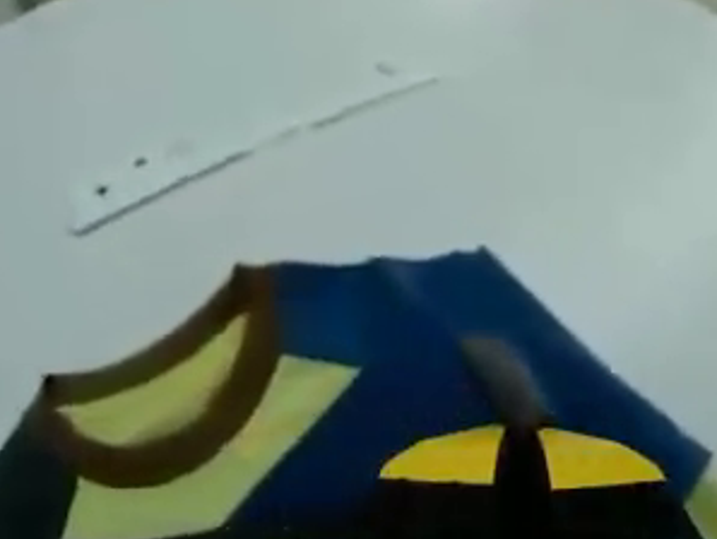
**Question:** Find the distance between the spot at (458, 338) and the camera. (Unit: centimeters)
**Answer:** Around 22.2 centimeters.

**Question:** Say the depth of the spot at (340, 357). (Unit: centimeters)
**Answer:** That's 22.2 centimeters.

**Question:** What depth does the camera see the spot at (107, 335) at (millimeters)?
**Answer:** Roughly 242 millimeters from the viewpoint.

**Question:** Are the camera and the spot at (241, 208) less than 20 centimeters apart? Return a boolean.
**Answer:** False

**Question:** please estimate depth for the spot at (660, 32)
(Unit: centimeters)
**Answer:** 42.9 centimeters.

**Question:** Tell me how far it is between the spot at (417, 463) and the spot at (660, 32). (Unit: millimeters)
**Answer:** It's about 534 millimeters.

